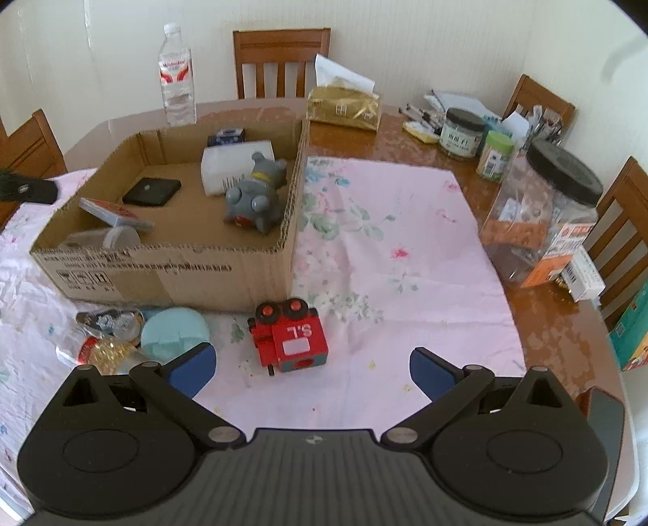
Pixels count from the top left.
> Depth estimate for the cardboard box located at (162,275), please.
I'd say 8.0 in.
> I need to know: is the red card box located at (116,215) nearer the camera than the black flat case located at (152,191) is? (Y/N)
Y
> What is the true 3D distance from the red card box located at (116,215) to the small glitter bottle located at (101,350)?
It's about 5.4 in.
> What's the camera's distance to the spot at (203,428)?
I'd say 2.2 in.
> Figure out whether the spot at (345,161) or the light blue lid located at (174,334) is nearer the camera.
The light blue lid located at (174,334) is nearer the lens.
> Say the depth of the red toy train located at (290,336).
Somewhere near 8.1 in.
